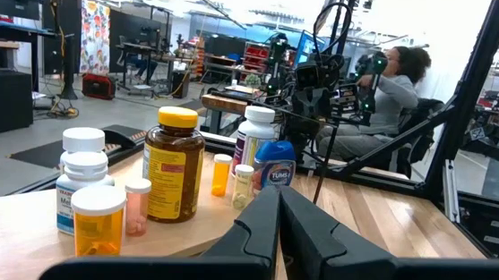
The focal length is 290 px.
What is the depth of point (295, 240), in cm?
7.8
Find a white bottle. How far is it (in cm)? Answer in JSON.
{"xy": [86, 164], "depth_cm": 29.4}
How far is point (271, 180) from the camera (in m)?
0.46
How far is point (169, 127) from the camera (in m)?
0.34
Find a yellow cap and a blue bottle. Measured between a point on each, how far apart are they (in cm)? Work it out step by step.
Yellow cap: pixel (176, 116), depth ≈ 34.2 cm
Blue bottle: pixel (275, 157), depth ≈ 45.7 cm
Gap across the image ≈ 13.5 cm
Depth gap = 45.7 - 34.2 = 11.5 cm
Total distance = sqrt(gap across the image^2 + depth gap^2) = sqrt(13.5^2 + 11.5^2) = 17.7 cm
